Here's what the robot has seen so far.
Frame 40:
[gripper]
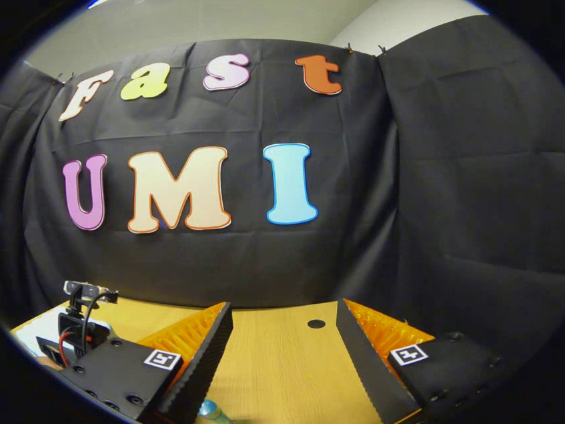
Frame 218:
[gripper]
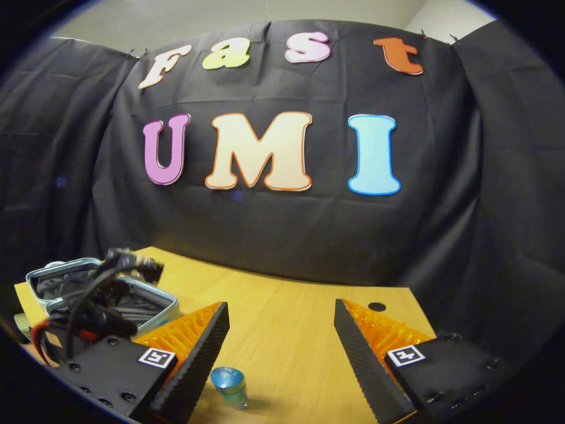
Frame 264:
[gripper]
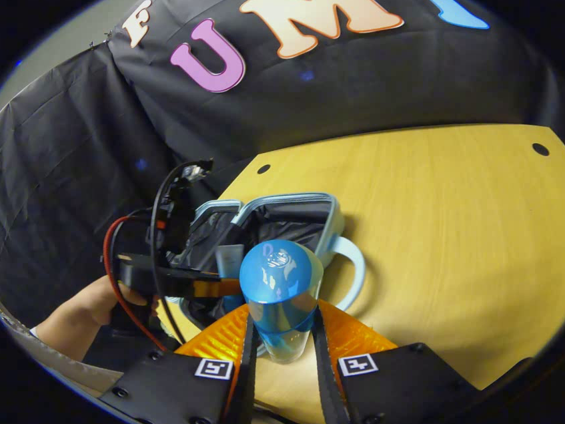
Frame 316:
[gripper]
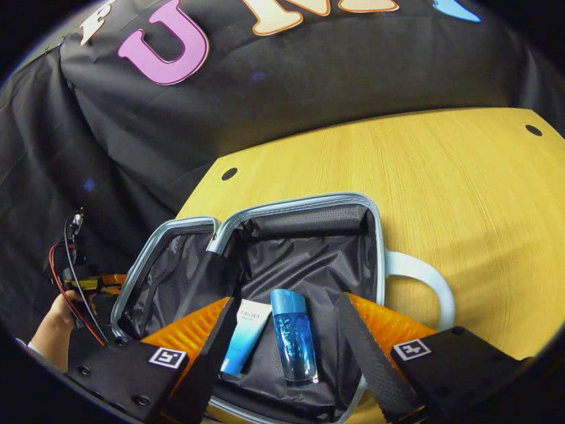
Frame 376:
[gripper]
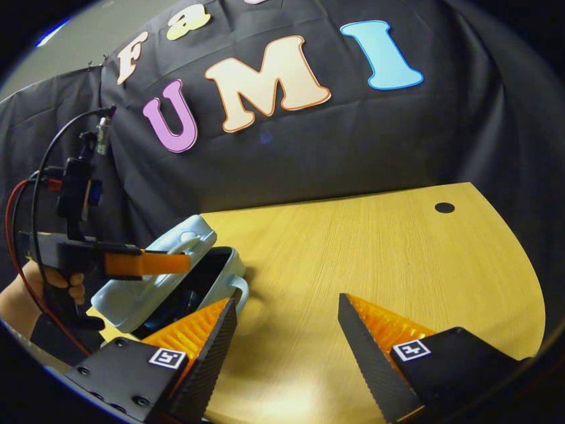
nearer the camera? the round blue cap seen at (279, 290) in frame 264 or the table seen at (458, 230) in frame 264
The round blue cap
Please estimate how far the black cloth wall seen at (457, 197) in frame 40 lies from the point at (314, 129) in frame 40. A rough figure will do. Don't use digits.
Sixty centimetres
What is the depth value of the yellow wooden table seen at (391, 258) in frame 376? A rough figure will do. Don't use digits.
Forty-one centimetres
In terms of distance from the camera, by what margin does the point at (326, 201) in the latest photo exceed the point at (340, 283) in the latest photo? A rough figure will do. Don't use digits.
Thirty-five centimetres
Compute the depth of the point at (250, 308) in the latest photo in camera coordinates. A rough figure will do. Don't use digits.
Forty centimetres
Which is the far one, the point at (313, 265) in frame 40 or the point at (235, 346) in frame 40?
The point at (313, 265) in frame 40
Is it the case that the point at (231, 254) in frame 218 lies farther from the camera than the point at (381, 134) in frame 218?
Yep
